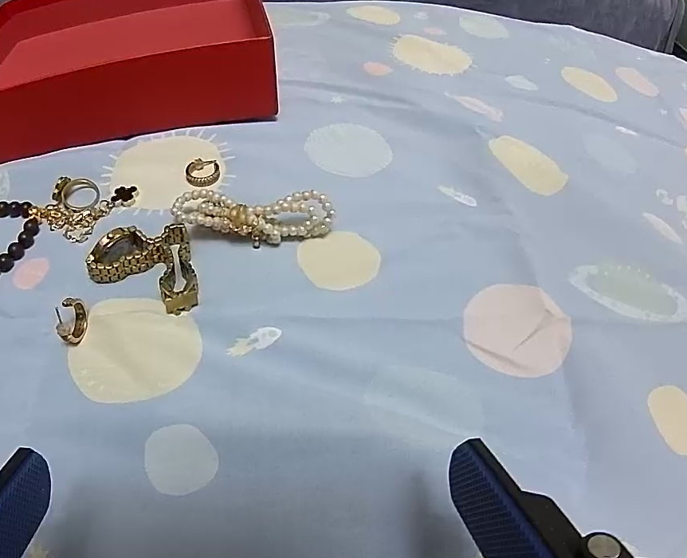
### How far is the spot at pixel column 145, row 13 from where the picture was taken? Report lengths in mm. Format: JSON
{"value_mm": 390}

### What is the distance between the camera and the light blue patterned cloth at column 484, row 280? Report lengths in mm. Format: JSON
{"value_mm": 204}

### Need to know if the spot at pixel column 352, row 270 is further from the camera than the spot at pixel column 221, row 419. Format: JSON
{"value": true}

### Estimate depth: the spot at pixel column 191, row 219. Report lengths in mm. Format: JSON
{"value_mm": 204}

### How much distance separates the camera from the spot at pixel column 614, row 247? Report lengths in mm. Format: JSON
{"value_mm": 227}

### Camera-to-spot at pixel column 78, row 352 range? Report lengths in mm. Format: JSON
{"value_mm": 165}

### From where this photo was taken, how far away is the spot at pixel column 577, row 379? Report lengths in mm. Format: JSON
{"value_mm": 177}

